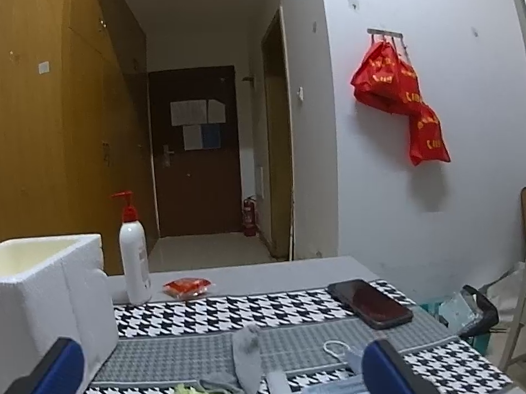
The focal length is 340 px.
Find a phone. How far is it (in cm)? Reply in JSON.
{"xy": [368, 303], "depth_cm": 50.5}
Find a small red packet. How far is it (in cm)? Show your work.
Pixel: (186, 288)
Edges: (163, 288), (209, 288)
Apparent size = 209 - 163 = 46 px
Actual size: about 8.9 cm
Distance = focal length * actual size / apparent size = 340 * 8.9 / 46 = 65.8 cm
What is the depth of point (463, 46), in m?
1.283
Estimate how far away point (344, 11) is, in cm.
125.1
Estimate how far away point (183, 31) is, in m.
3.570
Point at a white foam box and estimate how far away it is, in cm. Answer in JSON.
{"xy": [3, 303], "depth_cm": 26.9}
